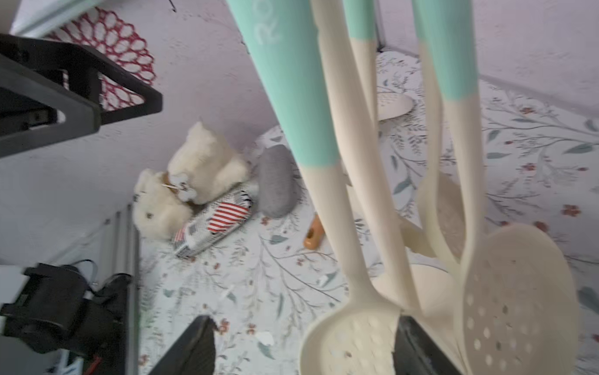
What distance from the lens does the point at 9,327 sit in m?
0.373

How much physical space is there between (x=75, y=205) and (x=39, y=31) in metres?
0.355

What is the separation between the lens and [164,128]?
0.675 metres

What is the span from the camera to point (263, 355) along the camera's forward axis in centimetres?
37.9

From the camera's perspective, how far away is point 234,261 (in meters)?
0.490

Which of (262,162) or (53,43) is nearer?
(53,43)

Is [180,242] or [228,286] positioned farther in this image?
[180,242]

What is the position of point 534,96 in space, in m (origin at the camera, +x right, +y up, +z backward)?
(0.379, 0.138, -0.456)

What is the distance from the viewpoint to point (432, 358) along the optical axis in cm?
7.6

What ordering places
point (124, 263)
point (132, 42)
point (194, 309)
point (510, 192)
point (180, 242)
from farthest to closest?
1. point (124, 263)
2. point (132, 42)
3. point (180, 242)
4. point (194, 309)
5. point (510, 192)

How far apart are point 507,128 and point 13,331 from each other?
2.362 ft

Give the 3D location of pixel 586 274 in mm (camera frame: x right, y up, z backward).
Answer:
(291, -81, -297)

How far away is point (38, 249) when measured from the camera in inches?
27.63

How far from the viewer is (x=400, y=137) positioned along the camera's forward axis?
51.3 centimetres

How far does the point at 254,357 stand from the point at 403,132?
1.329 feet

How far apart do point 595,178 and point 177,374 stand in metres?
0.478

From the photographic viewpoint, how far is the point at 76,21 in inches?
20.14

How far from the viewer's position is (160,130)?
26.49 inches

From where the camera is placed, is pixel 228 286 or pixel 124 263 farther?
pixel 124 263

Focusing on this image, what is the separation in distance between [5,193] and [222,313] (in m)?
0.547

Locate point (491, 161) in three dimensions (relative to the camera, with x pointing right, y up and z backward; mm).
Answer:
(277, 36, -414)

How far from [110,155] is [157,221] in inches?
9.30

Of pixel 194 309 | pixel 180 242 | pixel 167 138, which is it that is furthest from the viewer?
pixel 167 138
